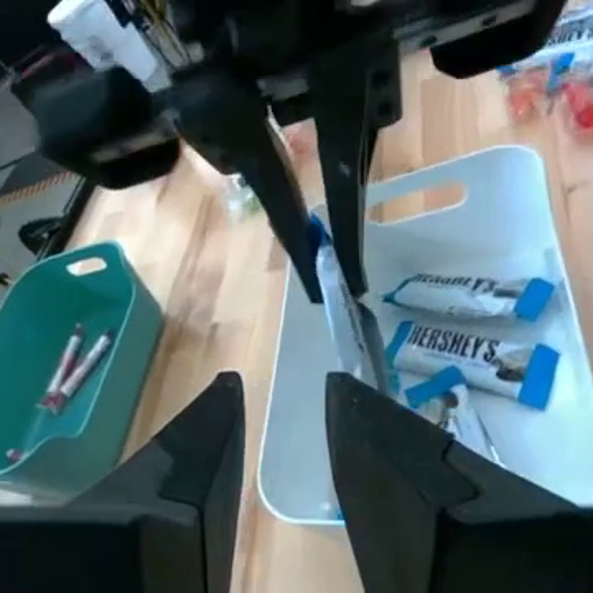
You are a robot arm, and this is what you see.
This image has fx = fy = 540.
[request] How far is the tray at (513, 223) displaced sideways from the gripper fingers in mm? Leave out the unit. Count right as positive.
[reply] 148
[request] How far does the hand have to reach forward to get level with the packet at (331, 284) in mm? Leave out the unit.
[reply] 63
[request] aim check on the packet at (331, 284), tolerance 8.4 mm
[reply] no
